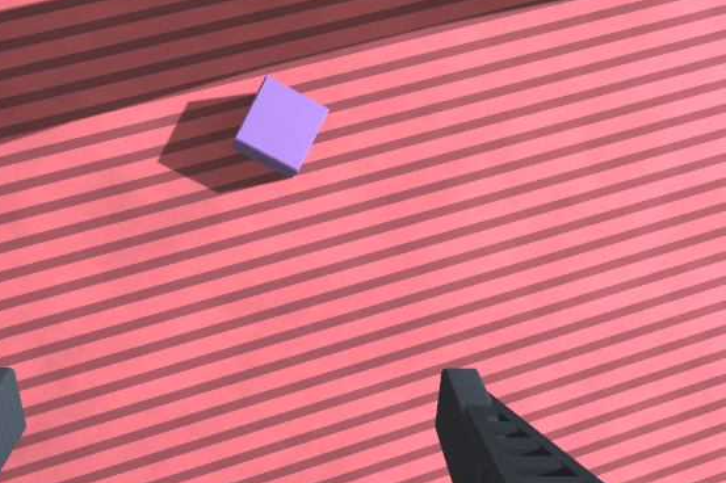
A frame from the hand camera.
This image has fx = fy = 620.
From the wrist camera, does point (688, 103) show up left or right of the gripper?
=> Right
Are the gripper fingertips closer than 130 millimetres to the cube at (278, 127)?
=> No
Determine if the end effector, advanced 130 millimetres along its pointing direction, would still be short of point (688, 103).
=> Yes
